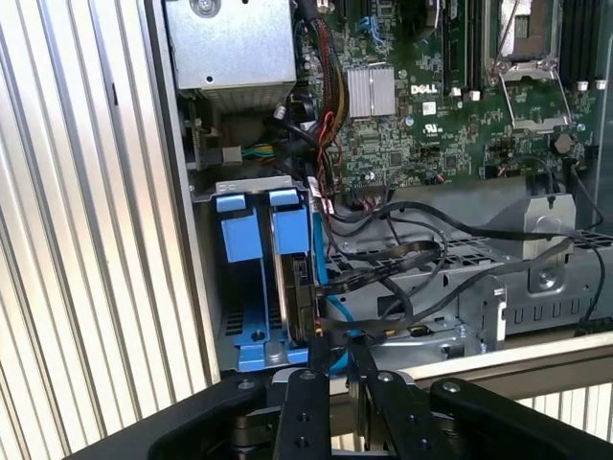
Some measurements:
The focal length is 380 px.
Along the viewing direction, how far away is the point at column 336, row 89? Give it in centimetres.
Approx. 28.1 centimetres
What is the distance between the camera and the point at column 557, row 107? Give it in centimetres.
Approx. 38.6 centimetres
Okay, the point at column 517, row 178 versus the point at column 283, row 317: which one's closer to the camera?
The point at column 283, row 317
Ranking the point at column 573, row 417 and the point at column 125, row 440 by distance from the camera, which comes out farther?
The point at column 573, row 417
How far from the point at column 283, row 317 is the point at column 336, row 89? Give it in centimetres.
Approx. 17.0 centimetres
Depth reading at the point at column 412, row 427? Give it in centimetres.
Approx. 8.0 centimetres
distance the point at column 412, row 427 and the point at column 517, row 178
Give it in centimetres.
Approx. 40.4 centimetres
